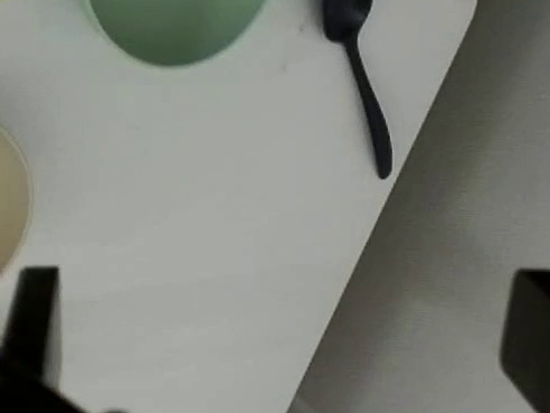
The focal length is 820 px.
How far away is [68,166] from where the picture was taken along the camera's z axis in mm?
604

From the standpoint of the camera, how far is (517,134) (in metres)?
1.00

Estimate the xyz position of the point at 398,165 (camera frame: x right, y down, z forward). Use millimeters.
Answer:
(118, -41, 835)

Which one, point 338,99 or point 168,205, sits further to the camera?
point 338,99

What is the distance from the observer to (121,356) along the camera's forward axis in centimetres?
71.5

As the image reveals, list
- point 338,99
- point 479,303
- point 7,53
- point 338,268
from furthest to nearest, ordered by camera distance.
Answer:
point 479,303
point 338,268
point 338,99
point 7,53

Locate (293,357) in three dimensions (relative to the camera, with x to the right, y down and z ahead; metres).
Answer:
(0.017, 0.156, 0.859)

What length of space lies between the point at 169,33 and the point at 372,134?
0.884 feet

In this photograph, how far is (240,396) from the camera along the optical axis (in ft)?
2.74

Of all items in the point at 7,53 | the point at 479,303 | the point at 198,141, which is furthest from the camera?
the point at 479,303

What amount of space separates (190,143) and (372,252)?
486mm

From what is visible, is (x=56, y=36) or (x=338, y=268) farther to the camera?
(x=338, y=268)

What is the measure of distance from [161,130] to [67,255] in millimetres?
125

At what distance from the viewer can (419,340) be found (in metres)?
1.04

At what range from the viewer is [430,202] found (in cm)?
105.3

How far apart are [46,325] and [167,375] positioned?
651 mm

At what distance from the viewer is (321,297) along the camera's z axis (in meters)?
0.84

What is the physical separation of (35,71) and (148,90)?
96 mm

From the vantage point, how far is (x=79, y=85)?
0.58 metres

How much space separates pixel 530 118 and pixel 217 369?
0.47 m

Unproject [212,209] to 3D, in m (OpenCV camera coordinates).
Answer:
(-0.054, 0.003, 0.710)

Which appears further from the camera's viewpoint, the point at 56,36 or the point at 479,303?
the point at 479,303

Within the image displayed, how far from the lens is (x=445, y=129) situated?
1.06m
